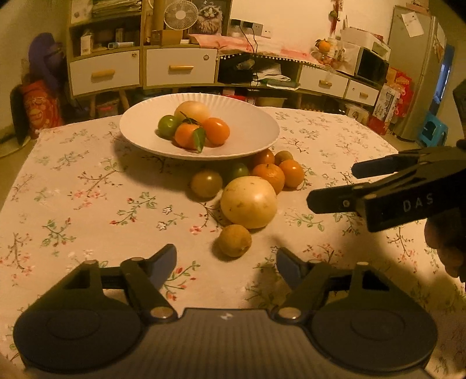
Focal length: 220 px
Pushing the white plate located at [247, 140] to the small brown-yellow fruit located at [234, 240] moves it, in depth from the camera, closer
Pushing the white plate located at [247, 140] to the big pale yellow fruit located at [248, 203] moves it, in depth from the camera, closer
Looking at the image, the white plate located at [247, 140] is positioned relative to the big pale yellow fruit located at [248, 203] in this vertical direction: up.
In image terms, the vertical direction the white plate located at [247, 140] must move to reach the small brown-yellow fruit located at [234, 240] is down.
